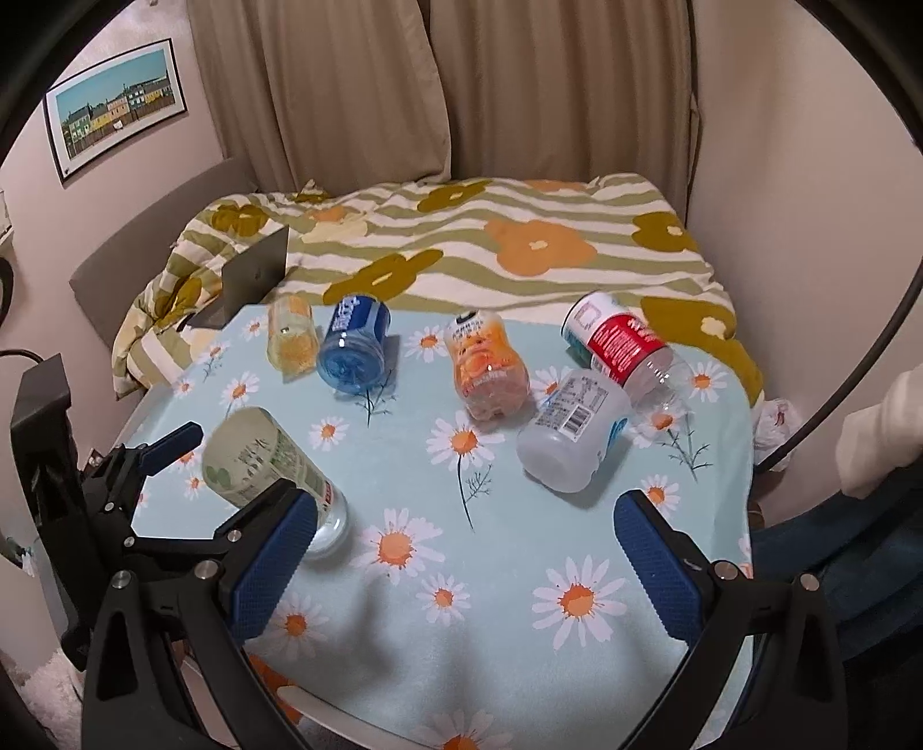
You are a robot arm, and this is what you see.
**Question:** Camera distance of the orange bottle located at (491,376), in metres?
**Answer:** Roughly 0.262 metres.

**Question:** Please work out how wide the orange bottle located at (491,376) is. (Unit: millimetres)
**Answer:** Roughly 53 millimetres.

